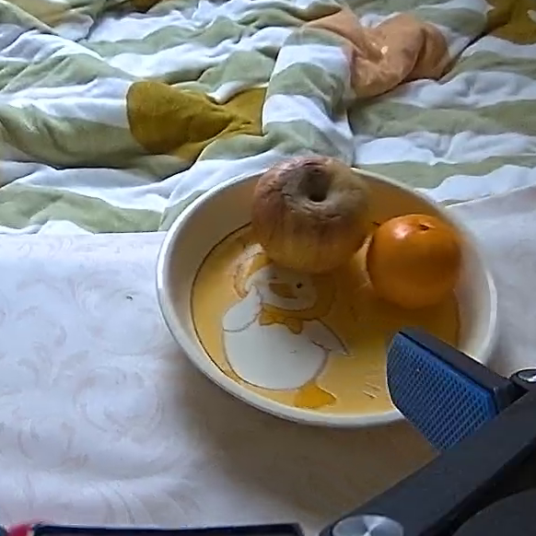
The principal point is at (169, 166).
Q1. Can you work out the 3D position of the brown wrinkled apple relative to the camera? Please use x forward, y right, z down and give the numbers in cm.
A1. 37.8, 8.1, 1.8

